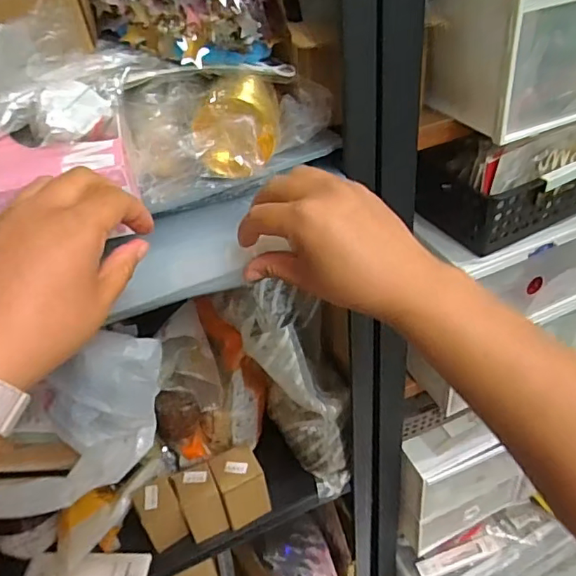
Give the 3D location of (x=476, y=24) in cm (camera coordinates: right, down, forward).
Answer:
(16.4, -22.9, 45.2)

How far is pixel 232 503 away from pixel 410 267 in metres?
0.521

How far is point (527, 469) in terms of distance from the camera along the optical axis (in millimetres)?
303

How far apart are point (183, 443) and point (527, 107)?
1.943 feet

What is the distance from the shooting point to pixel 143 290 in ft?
1.566

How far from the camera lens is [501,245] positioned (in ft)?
1.870

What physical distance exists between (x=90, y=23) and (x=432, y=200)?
38.4 centimetres

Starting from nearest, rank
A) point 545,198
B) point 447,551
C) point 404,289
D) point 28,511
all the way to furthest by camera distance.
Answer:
1. point 404,289
2. point 545,198
3. point 28,511
4. point 447,551

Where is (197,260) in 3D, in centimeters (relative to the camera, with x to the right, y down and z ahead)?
(-8.2, -2.5, 48.1)

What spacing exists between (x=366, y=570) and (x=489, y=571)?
0.837ft

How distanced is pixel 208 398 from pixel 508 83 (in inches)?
19.25

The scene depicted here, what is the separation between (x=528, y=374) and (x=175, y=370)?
1.521ft

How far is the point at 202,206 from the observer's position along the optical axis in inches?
18.51

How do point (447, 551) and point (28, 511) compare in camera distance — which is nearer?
point (28, 511)

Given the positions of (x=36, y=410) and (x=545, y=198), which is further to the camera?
(x=36, y=410)

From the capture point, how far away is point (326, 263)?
12.39 inches

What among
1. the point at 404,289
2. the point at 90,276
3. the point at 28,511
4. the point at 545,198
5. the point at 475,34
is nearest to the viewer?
the point at 90,276

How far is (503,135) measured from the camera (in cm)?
46.4

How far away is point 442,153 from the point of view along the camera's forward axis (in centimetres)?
56.4

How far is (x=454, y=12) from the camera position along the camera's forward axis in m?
0.472

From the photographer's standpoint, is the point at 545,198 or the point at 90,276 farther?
the point at 545,198

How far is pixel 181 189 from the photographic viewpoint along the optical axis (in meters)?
0.428

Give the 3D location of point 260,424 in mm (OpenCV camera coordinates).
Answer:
(-42, 209, 812)
